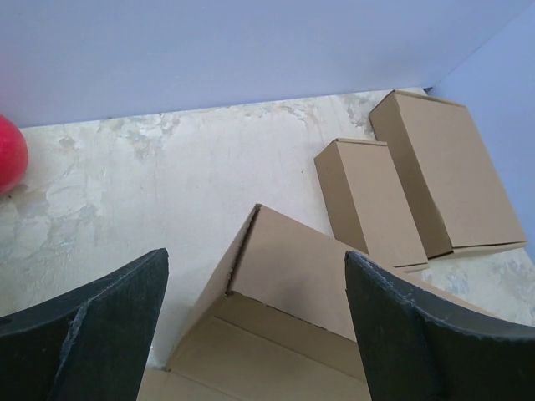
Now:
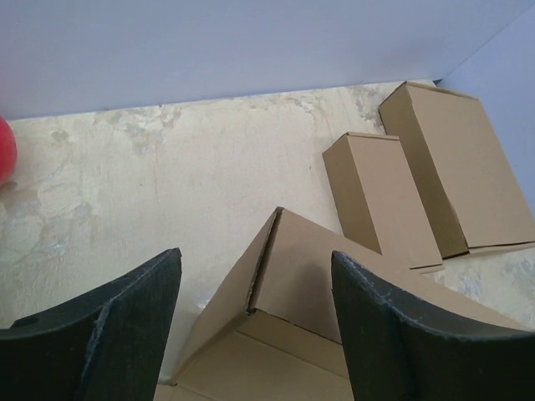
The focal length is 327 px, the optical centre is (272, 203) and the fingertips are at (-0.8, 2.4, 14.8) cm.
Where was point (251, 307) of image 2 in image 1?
[229, 289]
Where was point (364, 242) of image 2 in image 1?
[351, 242]
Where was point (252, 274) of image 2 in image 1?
[231, 262]
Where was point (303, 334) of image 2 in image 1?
[278, 316]
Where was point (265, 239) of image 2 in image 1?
[244, 232]
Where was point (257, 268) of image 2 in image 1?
[236, 257]
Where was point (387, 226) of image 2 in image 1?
[374, 227]
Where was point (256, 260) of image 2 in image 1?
[235, 250]
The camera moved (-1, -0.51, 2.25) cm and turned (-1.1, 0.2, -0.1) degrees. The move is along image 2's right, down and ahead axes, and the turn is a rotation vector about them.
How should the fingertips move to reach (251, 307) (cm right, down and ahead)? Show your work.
In image 1: (229, 289)
Lens distortion: small
Corrected for the turn = (229, 289) rotated by (1.1, -0.2, 0.1) degrees = (228, 282)
Shift in y = 282 - 307 = -25 px
Pixels from centre = 282 - 203 = 79 px
Depth = (focal length · move down - pixels from centre · move ahead) / shift = (327 · (-0.51) - 79 · 2.25) / (-25) = (-166.77 - 177.75) / (-25) = -344.52 / (-25) = 13.8 cm
Right of the camera = (x - centre x) · depth / focal length = (251 - 272) · 13.8 / 327 = -0.9 cm
Down from the camera = (y - centre y) · depth / focal length = (307 - 203) · 13.8 / 327 = 4.4 cm
From the fingertips = (right, down, depth) - fingertips = (-0.9, 4.4, 13.8) - (-0.8, 2.4, 14.8) = (-0.1, 2.0, -1.0) cm
Between the fingers? yes
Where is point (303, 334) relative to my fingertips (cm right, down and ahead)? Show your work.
In image 1: (278, 316)
Lens distortion: small
Corrected for the turn = (278, 316) rotated by (1.1, -0.2, 0.1) degrees = (277, 309)
Shift in x = 277 - 303 = -26 px
Pixels from centre = 277 - 272 = 5 px
Depth = (focal length · move right - pixels from centre · move ahead) / shift = (327 · (-1) - 5 · 2.25) / (-26) = (-327 - 11.25) / (-26) = -338.25 / (-26) = 13.0 cm
Right of the camera = (x - centre x) · depth / focal length = (303 - 272) · 13.0 / 327 = 1.2 cm
Down from the camera = (y - centre y) · depth / focal length = (334 - 203) · 13.0 / 327 = 5.2 cm
From the fingertips = (right, down, depth) - fingertips = (1.2, 5.2, 13.0) - (-0.8, 2.4, 14.8) = (2.0, 2.8, -1.8) cm
Between the fingers? maybe
